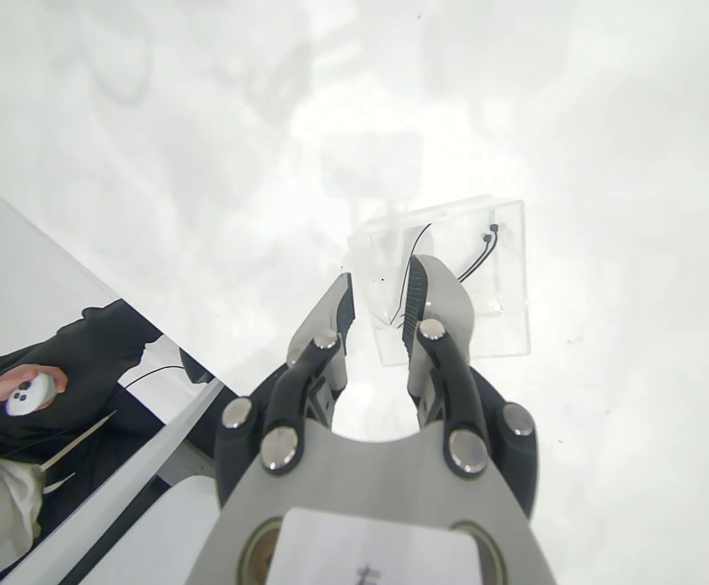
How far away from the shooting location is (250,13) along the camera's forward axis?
0.482 ft

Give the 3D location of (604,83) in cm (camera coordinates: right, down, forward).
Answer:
(12.4, -10.3, 13.3)

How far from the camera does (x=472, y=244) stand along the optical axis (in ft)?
0.561

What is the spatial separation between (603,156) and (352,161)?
150mm

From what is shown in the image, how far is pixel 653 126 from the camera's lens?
0.136m

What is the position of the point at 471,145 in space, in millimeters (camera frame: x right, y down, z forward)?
(59, -79, 151)

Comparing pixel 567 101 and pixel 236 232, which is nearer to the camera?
pixel 567 101

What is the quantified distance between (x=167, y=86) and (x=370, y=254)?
0.179 metres

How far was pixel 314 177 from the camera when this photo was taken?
17.3 centimetres

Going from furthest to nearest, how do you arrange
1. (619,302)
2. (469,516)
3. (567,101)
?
1. (619,302)
2. (567,101)
3. (469,516)

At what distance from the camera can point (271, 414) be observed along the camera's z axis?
0.065 m

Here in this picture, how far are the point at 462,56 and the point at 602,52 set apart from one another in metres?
0.071

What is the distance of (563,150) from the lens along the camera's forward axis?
0.146 m

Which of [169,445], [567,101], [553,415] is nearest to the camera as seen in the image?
[567,101]

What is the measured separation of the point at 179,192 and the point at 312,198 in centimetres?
10.8

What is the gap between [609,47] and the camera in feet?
0.420

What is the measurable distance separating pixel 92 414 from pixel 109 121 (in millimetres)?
765

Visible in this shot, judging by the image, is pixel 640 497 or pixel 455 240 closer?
pixel 455 240

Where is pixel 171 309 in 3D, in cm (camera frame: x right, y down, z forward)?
(-19.2, 3.4, 23.1)

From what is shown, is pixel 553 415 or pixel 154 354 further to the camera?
pixel 154 354

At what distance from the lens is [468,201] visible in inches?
6.39

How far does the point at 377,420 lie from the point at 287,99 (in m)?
0.278

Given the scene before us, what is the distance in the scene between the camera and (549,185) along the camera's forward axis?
15.2cm
